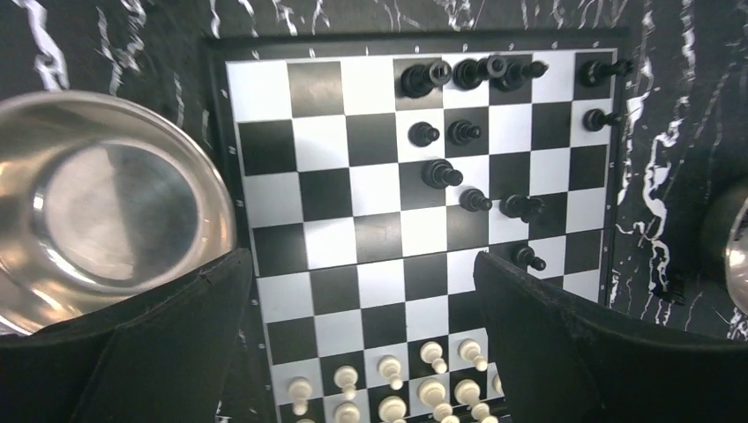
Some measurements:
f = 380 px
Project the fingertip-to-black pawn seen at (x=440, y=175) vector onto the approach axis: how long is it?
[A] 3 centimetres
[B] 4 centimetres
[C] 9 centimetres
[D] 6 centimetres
[C] 9 centimetres
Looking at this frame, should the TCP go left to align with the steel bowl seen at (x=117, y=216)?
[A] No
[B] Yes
[B] Yes
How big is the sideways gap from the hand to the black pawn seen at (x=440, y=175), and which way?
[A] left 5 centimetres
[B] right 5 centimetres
[B] right 5 centimetres
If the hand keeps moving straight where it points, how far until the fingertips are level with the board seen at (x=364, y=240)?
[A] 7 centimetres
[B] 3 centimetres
[A] 7 centimetres
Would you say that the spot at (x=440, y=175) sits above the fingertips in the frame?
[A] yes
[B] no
[A] yes
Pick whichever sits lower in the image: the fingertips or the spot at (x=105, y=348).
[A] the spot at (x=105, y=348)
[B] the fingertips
[A] the spot at (x=105, y=348)
